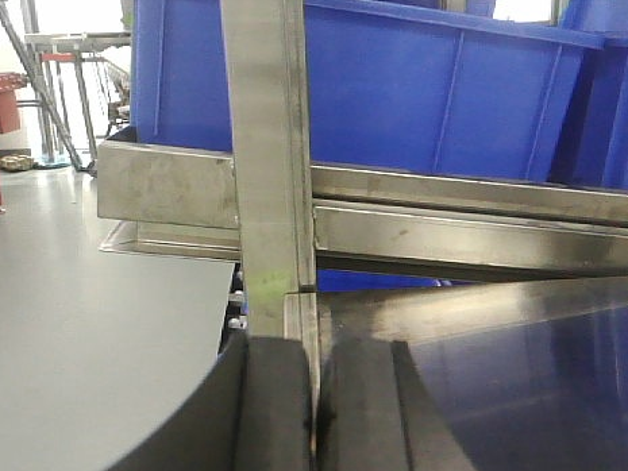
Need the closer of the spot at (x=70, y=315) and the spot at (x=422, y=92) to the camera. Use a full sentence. Comparing the spot at (x=70, y=315) and the spot at (x=422, y=92), the smaller distance from the camera belongs to the spot at (x=422, y=92).
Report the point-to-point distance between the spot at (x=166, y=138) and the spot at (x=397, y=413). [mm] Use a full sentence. Measured point to point, the spot at (x=166, y=138) and the spot at (x=397, y=413) are 618 mm apart.
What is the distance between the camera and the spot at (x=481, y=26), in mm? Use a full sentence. From the lens, the spot at (x=481, y=26) is about 648 mm away.
